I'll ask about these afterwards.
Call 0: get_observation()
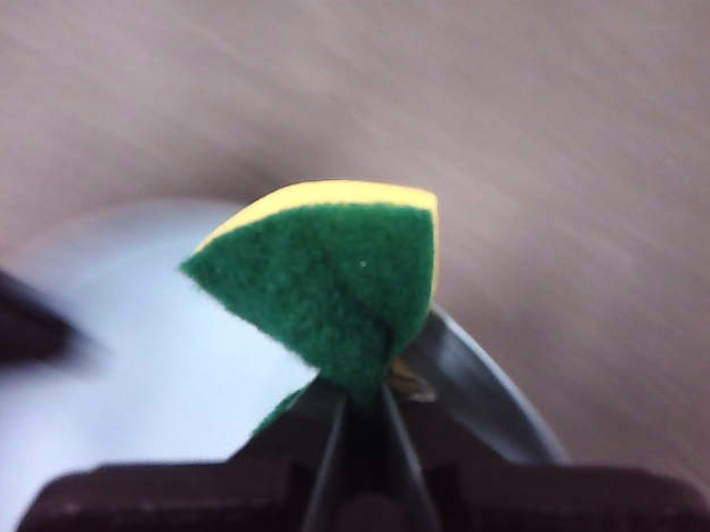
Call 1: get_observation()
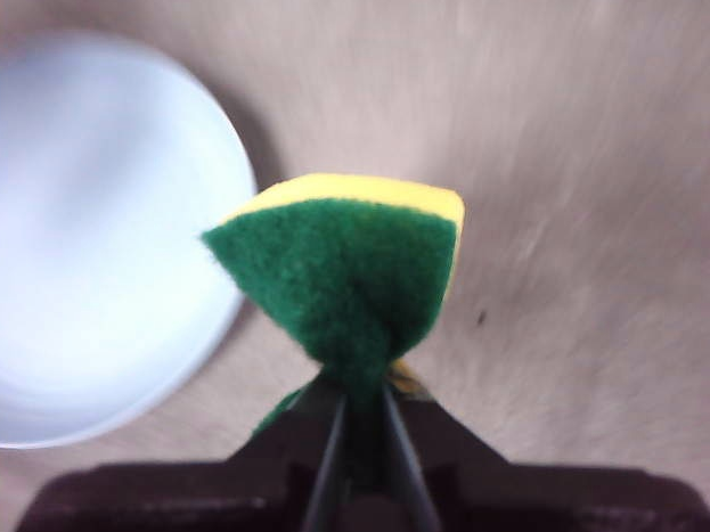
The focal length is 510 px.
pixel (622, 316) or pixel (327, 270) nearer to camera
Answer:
pixel (327, 270)
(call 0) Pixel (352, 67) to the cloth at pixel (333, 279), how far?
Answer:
36.1 cm
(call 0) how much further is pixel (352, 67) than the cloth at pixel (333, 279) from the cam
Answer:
31.9 cm
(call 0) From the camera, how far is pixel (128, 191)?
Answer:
38.8 cm
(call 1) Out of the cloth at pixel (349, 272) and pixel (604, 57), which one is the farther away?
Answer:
pixel (604, 57)
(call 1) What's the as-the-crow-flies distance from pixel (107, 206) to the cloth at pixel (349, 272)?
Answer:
20.5 cm
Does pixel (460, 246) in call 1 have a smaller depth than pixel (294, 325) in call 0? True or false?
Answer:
false
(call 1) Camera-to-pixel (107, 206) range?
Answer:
26.8 cm
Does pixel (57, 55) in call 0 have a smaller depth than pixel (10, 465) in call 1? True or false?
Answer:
false
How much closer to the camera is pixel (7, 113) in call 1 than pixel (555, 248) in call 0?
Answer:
6.2 cm
